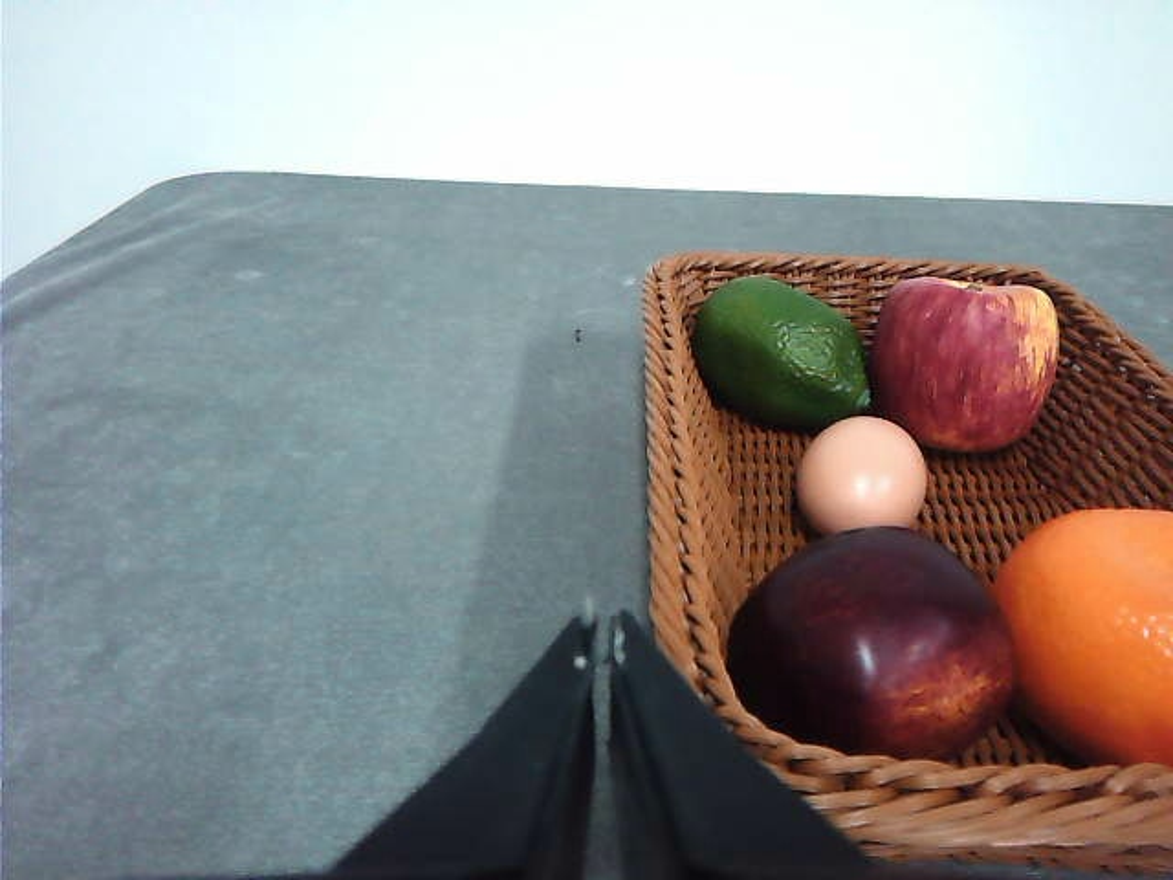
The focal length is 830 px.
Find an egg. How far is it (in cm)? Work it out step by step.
Pixel: (862, 473)
Opposite edges: (797, 479), (926, 468)
Apparent span = √((926 − 797)² + (479 − 468)²) = 129 px
Real span ≈ 4.4 cm
Depth = focal length × real span / apparent span = 830 × 4.4 / 129 = 28.3 cm
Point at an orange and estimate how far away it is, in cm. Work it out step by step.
Pixel: (1095, 631)
Opposite edges: (1084, 510), (1084, 754)
Apparent span = 754 − 510 = 244 px
Real span ≈ 6.6 cm
Depth = focal length × real span / apparent span = 830 × 6.6 / 244 = 22.5 cm
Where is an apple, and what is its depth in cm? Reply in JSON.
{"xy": [964, 363], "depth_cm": 31.9}
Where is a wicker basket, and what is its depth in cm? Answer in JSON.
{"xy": [682, 550], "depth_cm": 22.1}
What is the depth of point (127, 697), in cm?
25.3
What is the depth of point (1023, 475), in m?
0.348
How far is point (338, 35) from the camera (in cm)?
64.7
